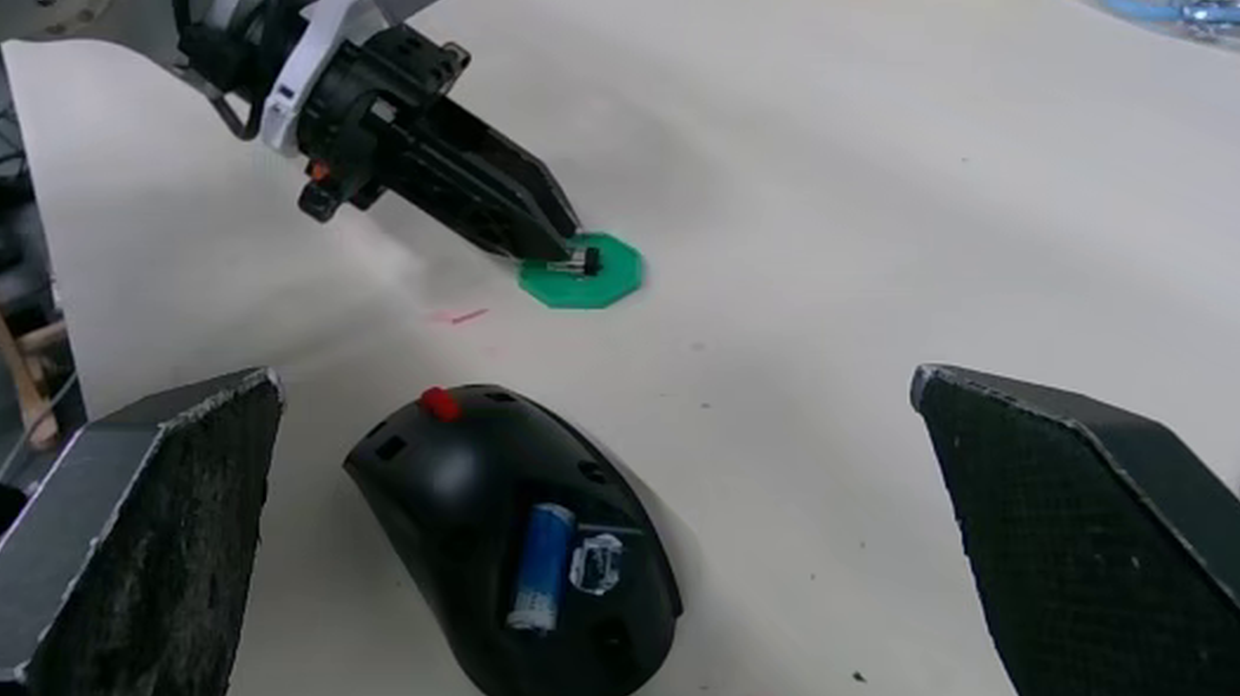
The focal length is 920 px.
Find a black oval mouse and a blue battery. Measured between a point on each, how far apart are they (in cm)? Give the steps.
Black oval mouse: pixel (453, 470), depth ≈ 24.3 cm
Blue battery: pixel (548, 536), depth ≈ 22.3 cm
Difference across the image ≈ 2.7 cm
Depth difference = 24.3 - 22.3 = 2.0 cm
Distance = √(difference across the image² + depth difference²) = √(2.7² + 2.0²) = 3.4 cm
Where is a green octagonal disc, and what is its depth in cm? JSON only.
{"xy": [559, 289], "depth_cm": 33.7}
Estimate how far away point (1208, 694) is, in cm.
6.2
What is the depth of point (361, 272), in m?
0.362
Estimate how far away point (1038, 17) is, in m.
0.519
